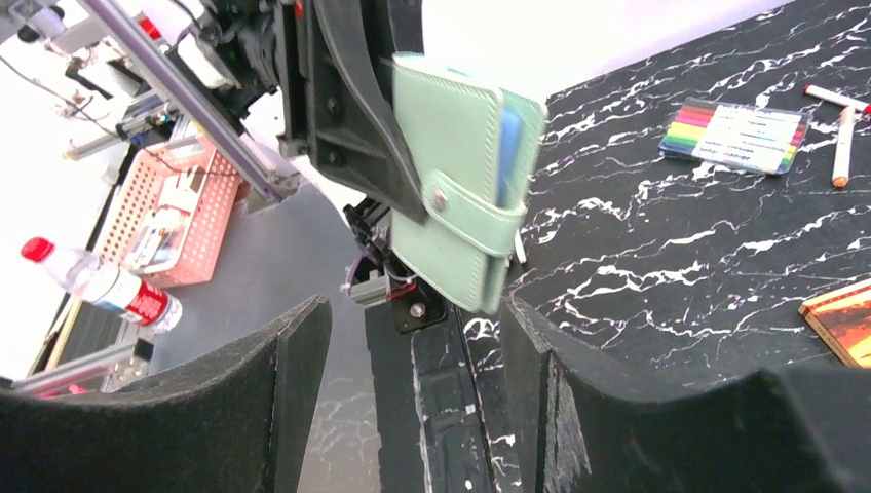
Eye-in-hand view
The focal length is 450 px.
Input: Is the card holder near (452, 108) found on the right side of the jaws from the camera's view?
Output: yep
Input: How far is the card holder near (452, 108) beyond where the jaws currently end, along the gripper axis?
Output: around 7.2 cm
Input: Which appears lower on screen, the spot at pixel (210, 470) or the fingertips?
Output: the spot at pixel (210, 470)
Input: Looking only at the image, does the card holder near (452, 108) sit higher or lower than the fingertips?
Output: higher
